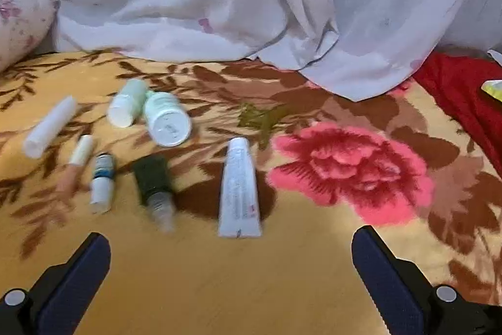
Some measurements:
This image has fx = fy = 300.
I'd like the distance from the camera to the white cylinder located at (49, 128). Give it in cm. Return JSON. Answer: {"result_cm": 32.4}
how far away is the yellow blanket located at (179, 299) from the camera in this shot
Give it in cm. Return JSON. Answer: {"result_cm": 19.9}
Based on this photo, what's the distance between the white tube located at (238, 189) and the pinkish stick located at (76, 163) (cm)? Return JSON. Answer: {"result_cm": 18.0}
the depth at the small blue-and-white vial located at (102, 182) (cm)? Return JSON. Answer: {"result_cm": 27.7}
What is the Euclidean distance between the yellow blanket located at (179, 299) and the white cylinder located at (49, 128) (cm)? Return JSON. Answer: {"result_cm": 26.3}
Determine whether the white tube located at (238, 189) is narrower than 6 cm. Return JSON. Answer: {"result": true}
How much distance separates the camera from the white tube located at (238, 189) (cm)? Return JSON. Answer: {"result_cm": 28.7}
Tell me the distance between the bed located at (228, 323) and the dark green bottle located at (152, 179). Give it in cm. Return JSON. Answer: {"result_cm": 15.1}
